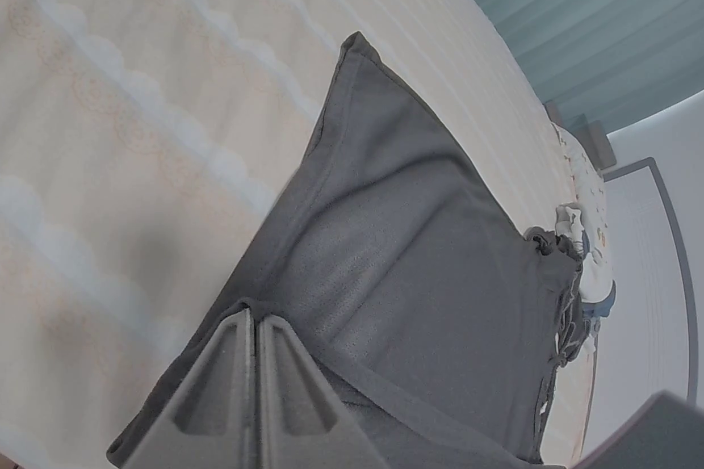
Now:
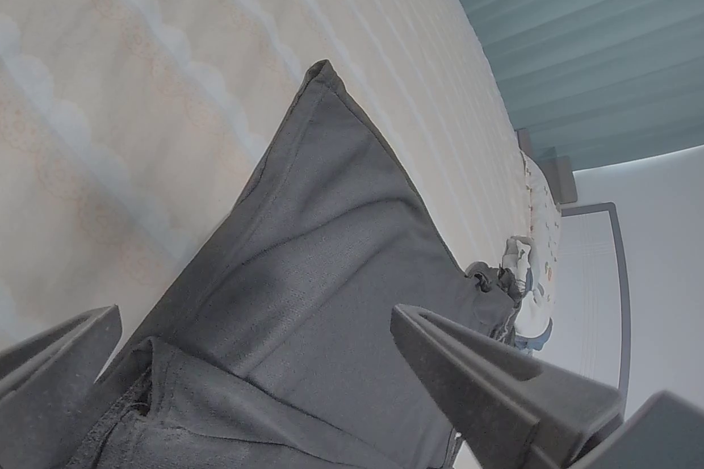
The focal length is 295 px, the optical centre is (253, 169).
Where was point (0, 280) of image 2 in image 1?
[81, 235]
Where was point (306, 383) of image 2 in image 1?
[397, 343]
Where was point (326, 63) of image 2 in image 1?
[358, 35]
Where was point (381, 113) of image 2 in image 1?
[414, 82]
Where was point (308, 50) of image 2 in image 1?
[338, 28]
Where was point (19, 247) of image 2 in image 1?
[101, 200]
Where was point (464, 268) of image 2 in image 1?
[522, 232]
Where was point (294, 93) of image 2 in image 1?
[335, 64]
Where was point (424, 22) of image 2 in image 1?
[435, 3]
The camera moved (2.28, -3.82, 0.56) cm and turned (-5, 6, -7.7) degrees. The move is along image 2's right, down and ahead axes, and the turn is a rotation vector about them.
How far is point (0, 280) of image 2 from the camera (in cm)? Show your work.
Match in image 1: (81, 235)
Lens distortion: too large to triangulate
Depth ≈ 9.3 cm
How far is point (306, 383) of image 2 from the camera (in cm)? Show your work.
Match in image 1: (397, 343)
Lens distortion: too large to triangulate
Depth ≈ 16.8 cm
